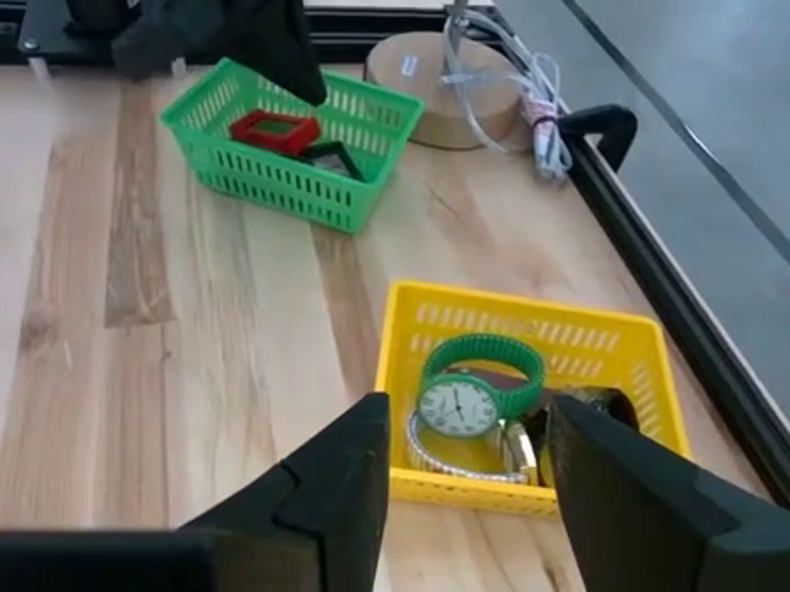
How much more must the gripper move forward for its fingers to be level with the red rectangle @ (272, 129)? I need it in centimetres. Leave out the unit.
35.2
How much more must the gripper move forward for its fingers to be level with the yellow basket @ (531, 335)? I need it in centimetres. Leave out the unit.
21.3
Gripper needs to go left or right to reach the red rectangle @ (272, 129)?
left
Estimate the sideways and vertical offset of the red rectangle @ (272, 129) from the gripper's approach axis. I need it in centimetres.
left: 11.9 and up: 4.0
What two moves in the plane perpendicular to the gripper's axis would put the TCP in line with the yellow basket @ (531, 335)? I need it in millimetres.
right: 55 and down: 69
